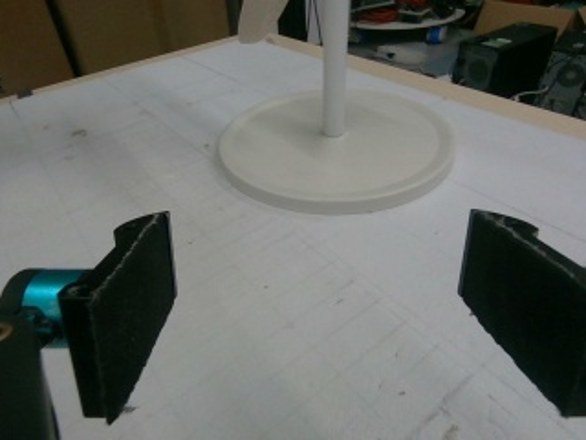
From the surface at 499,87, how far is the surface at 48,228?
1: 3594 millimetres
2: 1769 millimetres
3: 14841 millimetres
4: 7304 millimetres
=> 2
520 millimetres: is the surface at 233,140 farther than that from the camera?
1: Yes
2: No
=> 2
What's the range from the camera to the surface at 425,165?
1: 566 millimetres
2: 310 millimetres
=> 2
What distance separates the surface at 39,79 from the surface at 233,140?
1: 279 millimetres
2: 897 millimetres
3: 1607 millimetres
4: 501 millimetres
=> 3
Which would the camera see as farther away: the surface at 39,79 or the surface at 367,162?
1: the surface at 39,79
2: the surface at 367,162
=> 1
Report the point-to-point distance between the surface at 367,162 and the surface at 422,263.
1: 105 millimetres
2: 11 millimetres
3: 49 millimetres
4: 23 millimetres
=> 1
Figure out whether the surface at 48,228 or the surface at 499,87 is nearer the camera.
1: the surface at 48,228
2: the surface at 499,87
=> 1
